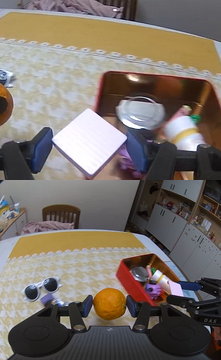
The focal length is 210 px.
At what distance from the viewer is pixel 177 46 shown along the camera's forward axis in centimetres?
51.4

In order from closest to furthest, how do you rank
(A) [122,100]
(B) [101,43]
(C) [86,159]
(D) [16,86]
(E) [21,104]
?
(C) [86,159], (A) [122,100], (E) [21,104], (D) [16,86], (B) [101,43]

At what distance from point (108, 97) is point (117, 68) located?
0.105m

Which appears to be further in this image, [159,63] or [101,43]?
[101,43]

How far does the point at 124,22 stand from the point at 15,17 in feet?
1.185

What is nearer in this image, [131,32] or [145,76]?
[145,76]

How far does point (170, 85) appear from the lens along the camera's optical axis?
0.340 metres

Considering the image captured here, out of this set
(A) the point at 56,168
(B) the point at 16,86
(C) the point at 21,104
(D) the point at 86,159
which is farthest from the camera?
(B) the point at 16,86

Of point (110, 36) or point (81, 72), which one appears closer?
point (81, 72)

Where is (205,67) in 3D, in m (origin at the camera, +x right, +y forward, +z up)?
(0.223, 0.459, 0.050)

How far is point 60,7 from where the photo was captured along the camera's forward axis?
103.6 centimetres

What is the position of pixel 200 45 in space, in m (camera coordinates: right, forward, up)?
(0.246, 0.530, 0.118)

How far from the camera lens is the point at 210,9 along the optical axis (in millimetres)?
1127

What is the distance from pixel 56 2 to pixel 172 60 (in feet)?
2.648

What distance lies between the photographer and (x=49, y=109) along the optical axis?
349mm

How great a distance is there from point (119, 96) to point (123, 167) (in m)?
0.125

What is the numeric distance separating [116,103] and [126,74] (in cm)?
5.4

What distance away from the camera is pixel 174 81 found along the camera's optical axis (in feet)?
1.094

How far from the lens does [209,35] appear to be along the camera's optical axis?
1.237 meters

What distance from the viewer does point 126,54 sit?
0.479m

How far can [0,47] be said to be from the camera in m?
0.489

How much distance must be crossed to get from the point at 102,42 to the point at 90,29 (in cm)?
7.6

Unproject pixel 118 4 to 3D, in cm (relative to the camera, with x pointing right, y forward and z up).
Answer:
(4.9, 114.1, 48.2)
